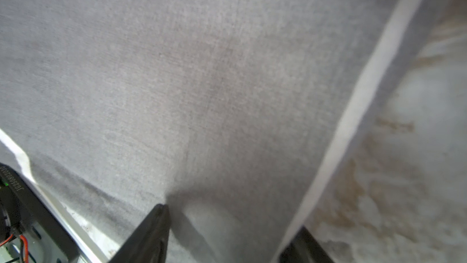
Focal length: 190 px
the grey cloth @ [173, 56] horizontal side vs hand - left
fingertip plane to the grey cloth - 6 millimeters
